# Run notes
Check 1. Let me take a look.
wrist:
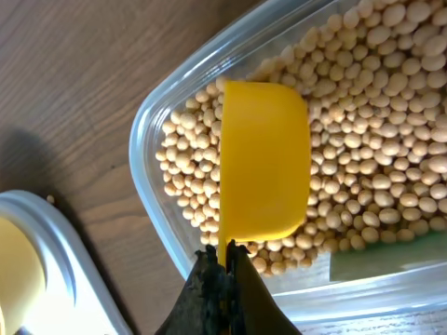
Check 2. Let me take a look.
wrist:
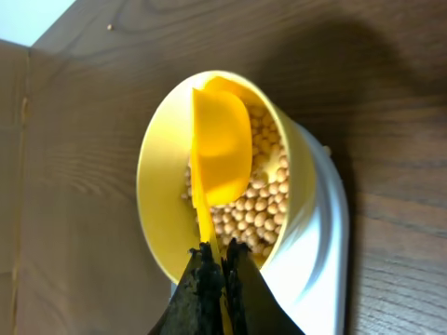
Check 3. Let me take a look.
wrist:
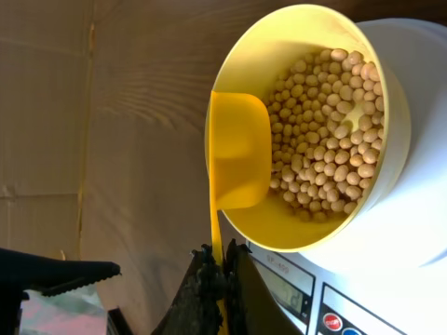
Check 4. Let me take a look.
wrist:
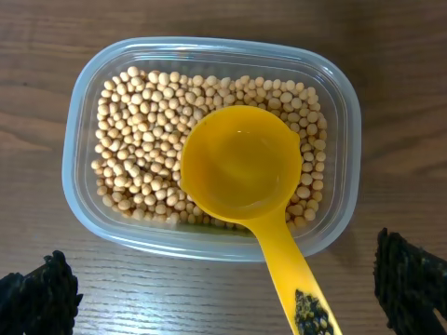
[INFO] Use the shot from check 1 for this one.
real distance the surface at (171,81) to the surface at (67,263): 215 mm
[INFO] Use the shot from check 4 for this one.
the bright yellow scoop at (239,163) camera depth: 181 mm
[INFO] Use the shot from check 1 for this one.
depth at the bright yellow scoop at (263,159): 104 mm
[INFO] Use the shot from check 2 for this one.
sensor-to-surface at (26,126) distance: 766 mm
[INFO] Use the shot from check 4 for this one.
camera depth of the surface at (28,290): 72 mm
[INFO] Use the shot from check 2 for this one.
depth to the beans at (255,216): 182 mm
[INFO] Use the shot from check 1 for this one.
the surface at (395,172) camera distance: 125 mm
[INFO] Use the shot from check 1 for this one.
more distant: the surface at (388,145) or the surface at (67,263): The surface at (67,263)
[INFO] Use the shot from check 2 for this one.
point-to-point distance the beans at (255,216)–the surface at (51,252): 560 mm
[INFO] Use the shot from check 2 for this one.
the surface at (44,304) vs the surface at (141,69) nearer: The surface at (141,69)
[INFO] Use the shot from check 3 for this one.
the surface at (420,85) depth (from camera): 139 mm
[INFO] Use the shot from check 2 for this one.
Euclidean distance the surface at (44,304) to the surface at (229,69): 622 mm
